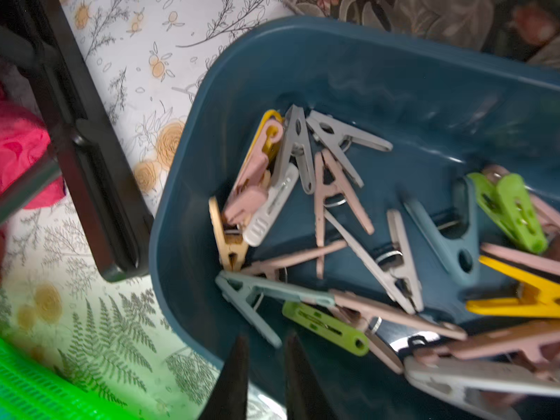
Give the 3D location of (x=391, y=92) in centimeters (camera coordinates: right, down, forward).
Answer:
(5.6, -5.6, 12.4)

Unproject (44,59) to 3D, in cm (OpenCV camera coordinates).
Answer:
(-19.7, -11.8, 18.3)

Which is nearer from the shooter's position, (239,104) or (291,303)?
(239,104)

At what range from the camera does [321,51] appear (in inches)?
4.57

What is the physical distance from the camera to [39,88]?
0.18 metres

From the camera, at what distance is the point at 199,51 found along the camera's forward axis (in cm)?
19.2

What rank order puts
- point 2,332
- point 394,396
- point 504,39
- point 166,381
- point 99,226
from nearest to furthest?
point 504,39 → point 394,396 → point 99,226 → point 166,381 → point 2,332

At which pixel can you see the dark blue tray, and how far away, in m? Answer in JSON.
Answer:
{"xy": [175, 204], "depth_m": 0.129}

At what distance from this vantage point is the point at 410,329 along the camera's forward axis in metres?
0.15

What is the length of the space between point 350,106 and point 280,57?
53 millimetres

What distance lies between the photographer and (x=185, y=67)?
19.5 centimetres

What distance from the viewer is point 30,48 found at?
179mm

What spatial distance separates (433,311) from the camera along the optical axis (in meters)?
0.15

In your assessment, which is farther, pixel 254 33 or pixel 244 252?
pixel 244 252

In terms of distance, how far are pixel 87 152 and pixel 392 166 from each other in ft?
0.76

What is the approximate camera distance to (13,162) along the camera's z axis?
0.749 ft

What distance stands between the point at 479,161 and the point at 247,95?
14.0cm

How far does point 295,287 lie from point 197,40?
0.20 m
